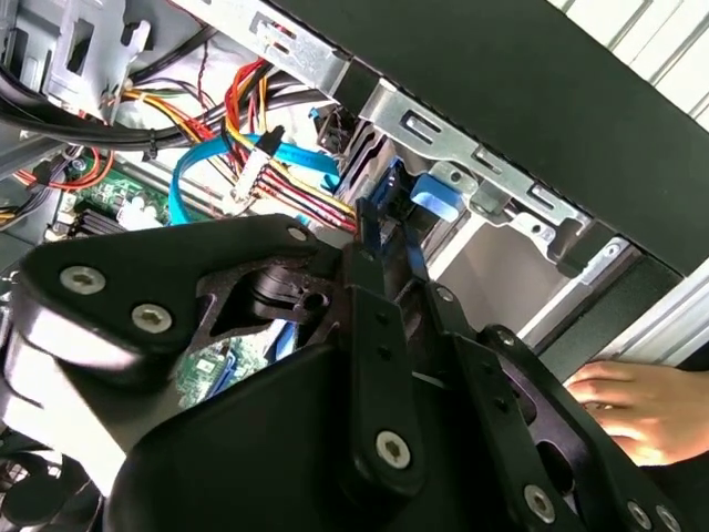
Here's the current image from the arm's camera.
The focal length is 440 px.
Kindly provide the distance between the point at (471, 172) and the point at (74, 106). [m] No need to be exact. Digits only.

0.21

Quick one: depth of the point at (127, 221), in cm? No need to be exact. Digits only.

30

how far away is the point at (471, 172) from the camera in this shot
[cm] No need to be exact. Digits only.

15

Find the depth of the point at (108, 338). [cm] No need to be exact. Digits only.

6

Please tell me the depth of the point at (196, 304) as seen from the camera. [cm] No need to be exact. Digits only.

8

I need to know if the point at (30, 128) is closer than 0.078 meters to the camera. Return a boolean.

False

